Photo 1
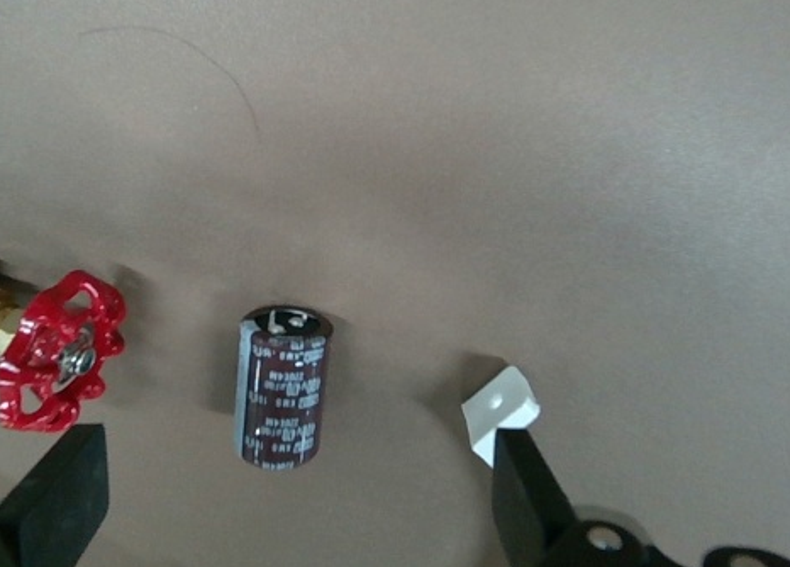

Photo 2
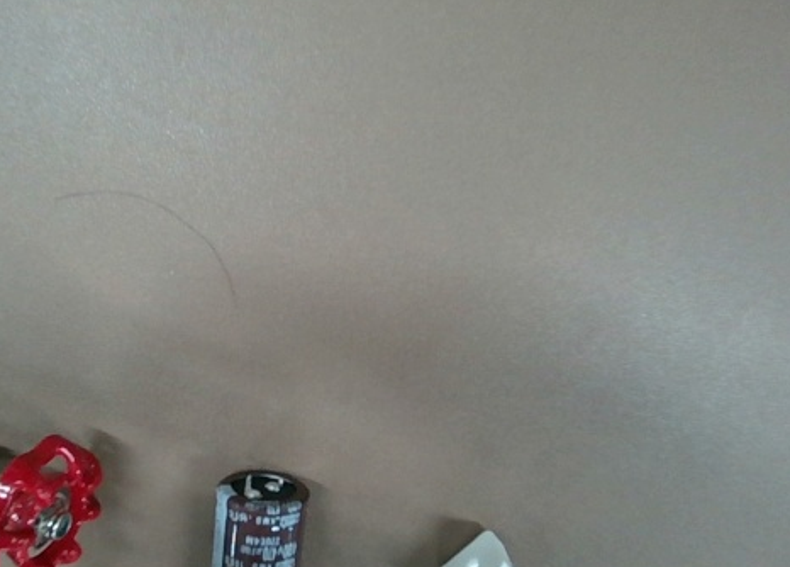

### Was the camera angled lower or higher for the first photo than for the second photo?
Lower

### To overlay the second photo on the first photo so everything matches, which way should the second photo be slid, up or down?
Up

